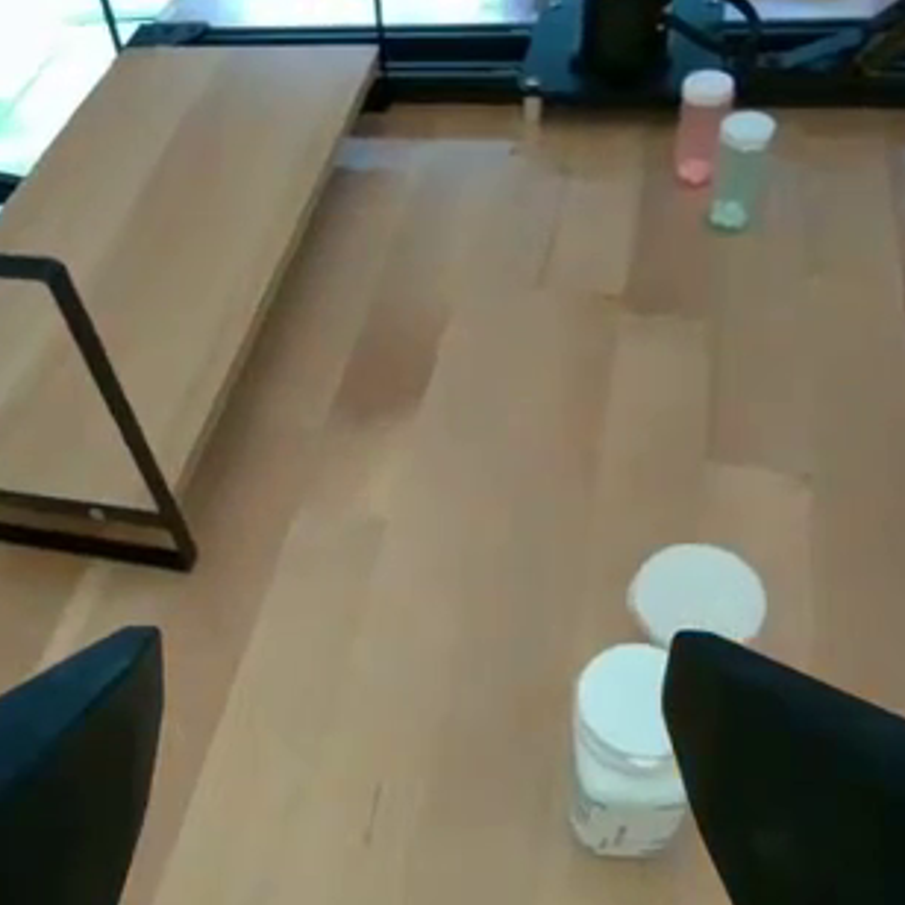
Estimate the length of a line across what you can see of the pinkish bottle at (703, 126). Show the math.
Physical span ≈ 6.5 cm
Opposite edges: (695, 187), (711, 70)
Span in pixels = √((711 − 695)² + (187 − 70)²) = 118 px
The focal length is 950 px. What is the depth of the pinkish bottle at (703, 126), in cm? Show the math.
Distance from the camera = focal length × physical span / span in pixels = 950 × 6.5 / 118 = 52.3 cm
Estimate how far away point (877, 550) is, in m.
0.41
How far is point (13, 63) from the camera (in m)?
2.66
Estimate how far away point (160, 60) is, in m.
0.67
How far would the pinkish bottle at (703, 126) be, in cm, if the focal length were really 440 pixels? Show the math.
Distance from the camera = focal length × physical span / span in pixels = 440 × 6.5 / 118 = 24.2 cm
